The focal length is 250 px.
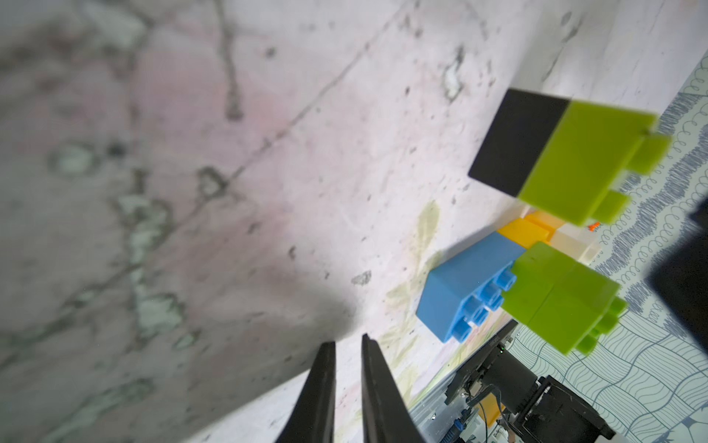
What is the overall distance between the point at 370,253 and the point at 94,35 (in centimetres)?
7.3

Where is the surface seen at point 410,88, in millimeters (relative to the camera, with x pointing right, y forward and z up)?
(15, 61, 29)

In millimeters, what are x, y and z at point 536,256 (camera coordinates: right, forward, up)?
(104, 137, -21)

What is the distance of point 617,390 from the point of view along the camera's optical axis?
19.99 inches

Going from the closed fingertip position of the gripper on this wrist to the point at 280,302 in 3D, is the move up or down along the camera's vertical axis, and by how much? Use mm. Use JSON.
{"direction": "up", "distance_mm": 28}

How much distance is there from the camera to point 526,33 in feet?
0.259

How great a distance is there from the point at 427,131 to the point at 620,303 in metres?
0.134

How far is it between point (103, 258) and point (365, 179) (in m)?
0.053

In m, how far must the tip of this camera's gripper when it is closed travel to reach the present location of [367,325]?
0.015

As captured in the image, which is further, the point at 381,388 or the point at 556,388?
the point at 556,388

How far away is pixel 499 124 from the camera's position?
8.9 centimetres

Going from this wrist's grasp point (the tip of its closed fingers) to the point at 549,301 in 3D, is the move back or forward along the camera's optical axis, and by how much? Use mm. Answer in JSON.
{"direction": "forward", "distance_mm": 30}

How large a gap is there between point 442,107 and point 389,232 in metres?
0.039

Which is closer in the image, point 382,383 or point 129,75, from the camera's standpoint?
point 129,75

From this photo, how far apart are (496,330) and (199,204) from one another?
1.505ft

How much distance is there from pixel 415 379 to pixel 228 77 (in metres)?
0.236

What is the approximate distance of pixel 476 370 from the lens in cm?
36.2

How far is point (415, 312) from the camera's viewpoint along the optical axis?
0.435ft

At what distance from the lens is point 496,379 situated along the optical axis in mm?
353

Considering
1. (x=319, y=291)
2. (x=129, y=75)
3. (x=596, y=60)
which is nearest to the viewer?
(x=129, y=75)

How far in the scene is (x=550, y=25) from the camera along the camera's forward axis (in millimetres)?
85

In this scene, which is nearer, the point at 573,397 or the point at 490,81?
the point at 490,81

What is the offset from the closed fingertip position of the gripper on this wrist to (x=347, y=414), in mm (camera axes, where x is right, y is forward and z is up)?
(-1, 49, -57)

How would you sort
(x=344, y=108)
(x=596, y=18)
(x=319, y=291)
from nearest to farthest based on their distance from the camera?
(x=344, y=108)
(x=319, y=291)
(x=596, y=18)

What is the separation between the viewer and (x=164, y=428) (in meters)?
0.064

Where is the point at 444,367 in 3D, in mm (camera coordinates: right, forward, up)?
(102, 262, -150)

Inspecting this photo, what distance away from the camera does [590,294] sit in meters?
0.118
